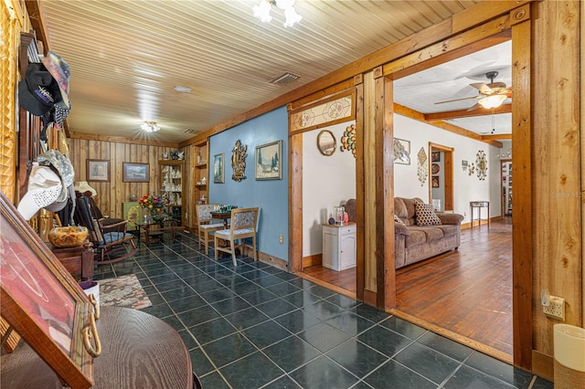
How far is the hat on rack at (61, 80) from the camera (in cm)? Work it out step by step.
Edges: (50, 51), (69, 108)
Physical size: about 32.2 cm
Size in pixels = sqrt((69 - 50)^2 + (108 - 51)^2) = 60 px
Focal length: about 270 px
Distance from the camera = focal length * physical size / size in pixels = 270 * 32.2 / 60 = 144.9 cm
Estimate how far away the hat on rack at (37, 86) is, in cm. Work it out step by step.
Edges: (39, 62), (39, 116)
Physical size: about 27.8 cm
Size in pixels = 116 - 62 = 54 px
Distance from the camera = focal length * physical size / size in pixels = 270 * 27.8 / 54 = 139.0 cm
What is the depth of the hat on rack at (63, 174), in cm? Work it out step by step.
Edges: (42, 153), (63, 200)
Physical size: about 28.2 cm
Size in pixels = sqrt((63 - 42)^2 + (200 - 153)^2) = 51 px
Distance from the camera = focal length * physical size / size in pixels = 270 * 28.2 / 51 = 149.3 cm
